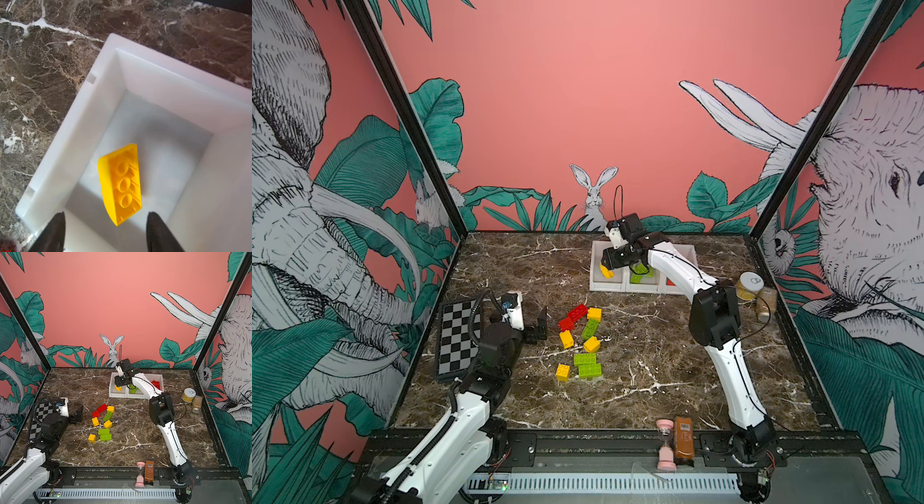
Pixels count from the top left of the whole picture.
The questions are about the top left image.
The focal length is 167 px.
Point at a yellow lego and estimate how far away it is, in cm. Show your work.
Pixel: (121, 183)
Endpoints: (101, 186), (140, 183)
Size in pixels = √((140 − 101)² + (186 − 183)²) = 39 px
Physical size ≈ 3.6 cm
Depth = focal length × physical size / size in pixels = 167 × 3.6 / 39 = 15.4 cm
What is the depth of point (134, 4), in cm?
20.9
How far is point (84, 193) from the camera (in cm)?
18.4
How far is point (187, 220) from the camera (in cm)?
12.4
